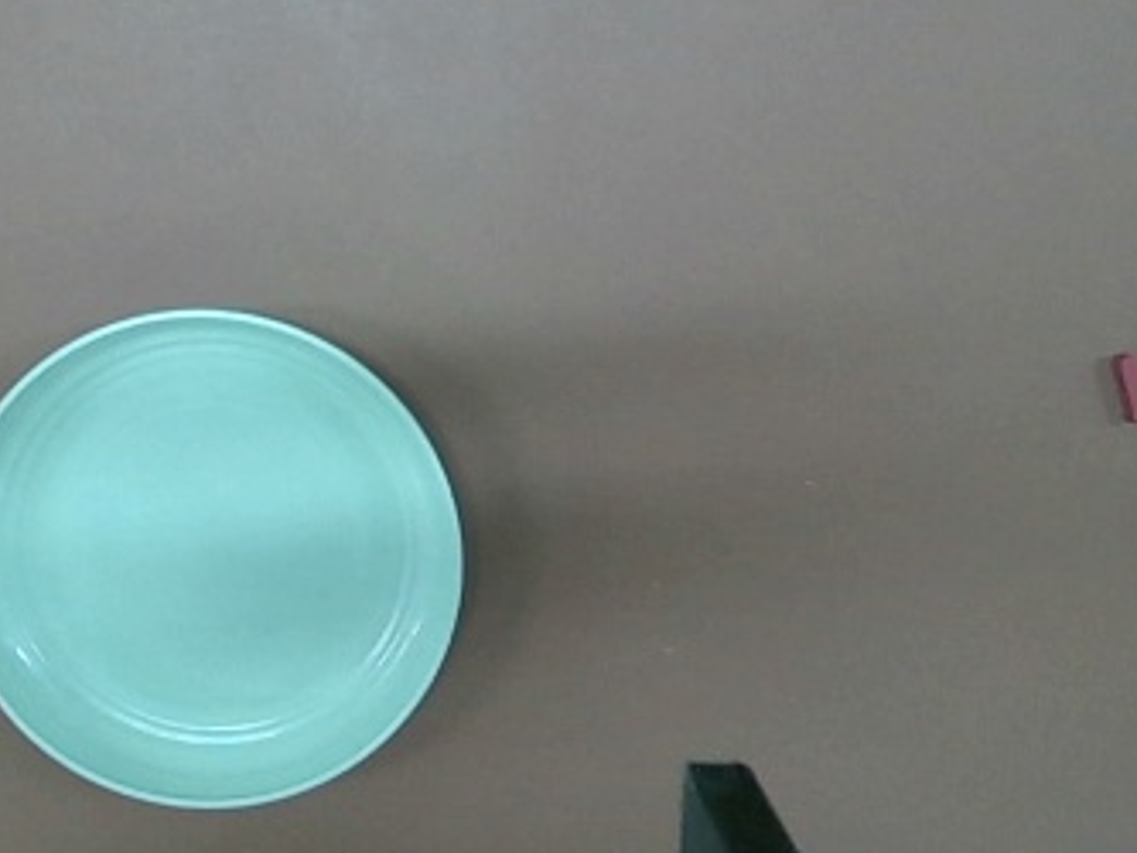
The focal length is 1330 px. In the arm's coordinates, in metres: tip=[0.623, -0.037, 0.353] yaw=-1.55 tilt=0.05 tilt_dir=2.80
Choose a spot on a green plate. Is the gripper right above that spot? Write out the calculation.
Green plate: at (206, 520)
Where the gripper would land: (371, 325)
Error right in the picture ≈ -0.067 m
Error up in the picture ≈ -0.075 m
Picture right, in the arm's axes = (cos(yaw), sin(yaw)) = (cos(-1.55), sin(-1.55)) = (0.021, -1.000)
Picture up, in the arm's axes = (-sin(yaw), cos(yaw)) = (1.000, 0.021)
Move = error right · picture right + error up · picture up = -0.067 · (0.021, -1.000) + (-0.075) · (1.000, 0.021) = (-0.076, 0.065) m
Target = tip + move = (0.623, -0.037) + (-0.076, 0.065) = (0.547, 0.028) m
Length of the move = √((-0.076)² + 0.065²) = 0.100 m
Lined up (within 0.02 m)? 0.100 ≥ 0.02, so no
